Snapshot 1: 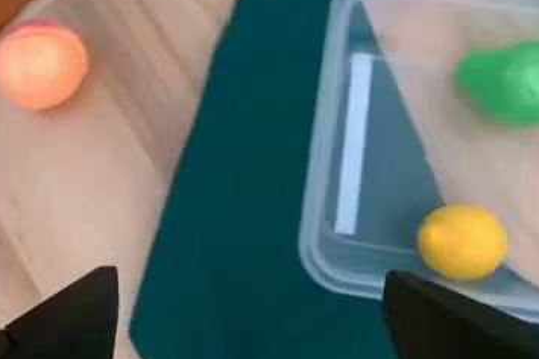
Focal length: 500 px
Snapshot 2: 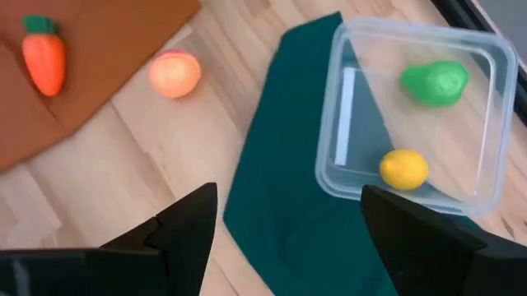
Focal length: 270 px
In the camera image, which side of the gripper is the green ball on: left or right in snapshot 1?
Right.
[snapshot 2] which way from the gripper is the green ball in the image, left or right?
Right.
